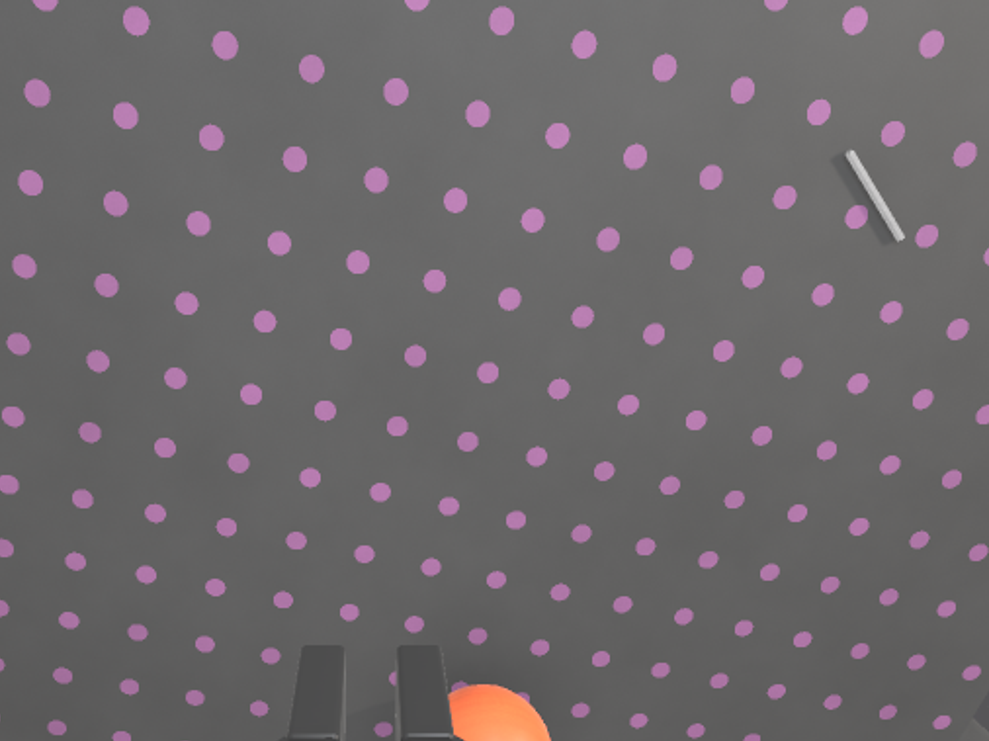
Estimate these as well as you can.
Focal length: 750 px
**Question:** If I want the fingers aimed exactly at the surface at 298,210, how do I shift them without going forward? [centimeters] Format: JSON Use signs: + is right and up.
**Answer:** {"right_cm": -2.6, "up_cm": 10.5}

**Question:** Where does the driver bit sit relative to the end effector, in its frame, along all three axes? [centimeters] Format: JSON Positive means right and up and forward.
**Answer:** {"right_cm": 18.3, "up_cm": 11.0, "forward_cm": 13.2}

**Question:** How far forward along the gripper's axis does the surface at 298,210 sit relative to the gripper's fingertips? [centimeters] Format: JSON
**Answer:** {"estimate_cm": 13.0}

